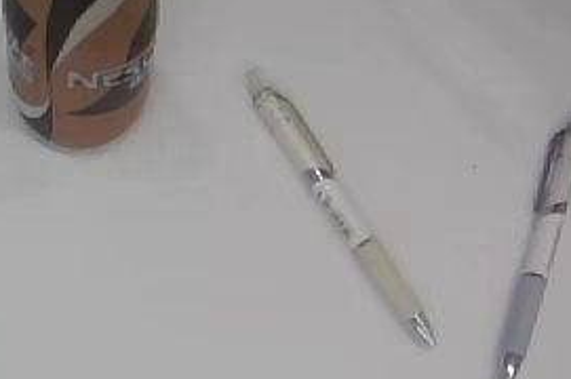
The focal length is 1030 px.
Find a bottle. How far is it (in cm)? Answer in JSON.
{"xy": [81, 11], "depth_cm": 35.7}
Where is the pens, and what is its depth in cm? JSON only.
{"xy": [342, 213], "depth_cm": 45.6}
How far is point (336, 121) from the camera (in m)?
0.477
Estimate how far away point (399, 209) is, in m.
0.472
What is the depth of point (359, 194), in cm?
47.0
